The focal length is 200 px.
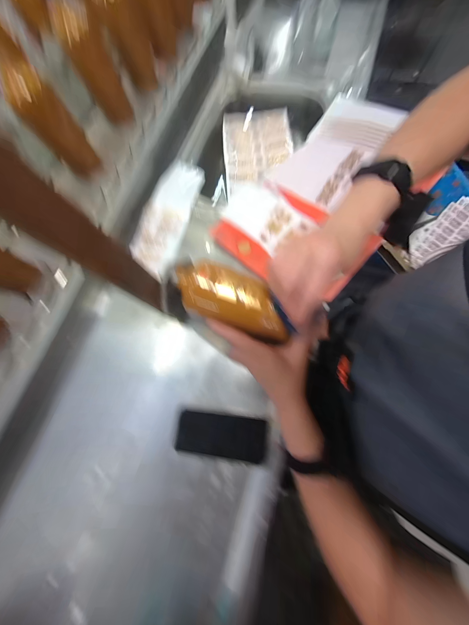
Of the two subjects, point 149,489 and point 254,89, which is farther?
point 254,89

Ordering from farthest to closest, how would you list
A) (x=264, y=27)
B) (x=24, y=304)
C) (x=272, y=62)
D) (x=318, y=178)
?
(x=264, y=27) → (x=272, y=62) → (x=318, y=178) → (x=24, y=304)

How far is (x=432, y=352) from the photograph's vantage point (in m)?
0.169

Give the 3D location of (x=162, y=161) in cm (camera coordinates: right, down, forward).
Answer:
(-19.2, -40.1, 52.4)

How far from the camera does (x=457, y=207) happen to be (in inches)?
26.68

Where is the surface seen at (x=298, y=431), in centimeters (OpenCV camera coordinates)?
(8.3, 15.5, 25.7)

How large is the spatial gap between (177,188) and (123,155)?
0.675 feet

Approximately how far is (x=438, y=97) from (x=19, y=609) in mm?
1075

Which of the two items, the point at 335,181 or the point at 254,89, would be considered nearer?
the point at 335,181

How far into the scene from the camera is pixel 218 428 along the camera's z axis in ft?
1.052

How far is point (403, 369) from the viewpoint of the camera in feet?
0.597

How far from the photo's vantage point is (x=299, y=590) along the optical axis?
20.77 inches

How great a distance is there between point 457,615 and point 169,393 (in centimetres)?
37.4

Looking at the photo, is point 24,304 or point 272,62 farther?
point 272,62

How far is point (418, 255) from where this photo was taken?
2.144 feet

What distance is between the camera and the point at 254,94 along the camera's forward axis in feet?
1.825

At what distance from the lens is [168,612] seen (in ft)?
1.205

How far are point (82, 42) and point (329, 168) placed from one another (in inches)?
22.66

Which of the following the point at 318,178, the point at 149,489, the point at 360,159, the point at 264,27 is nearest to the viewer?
the point at 149,489

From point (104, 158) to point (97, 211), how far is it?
0.532ft

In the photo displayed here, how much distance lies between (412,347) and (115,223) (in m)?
0.573

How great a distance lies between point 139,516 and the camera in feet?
1.087

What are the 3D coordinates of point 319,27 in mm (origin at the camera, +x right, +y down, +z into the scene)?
(240, -802, 556)
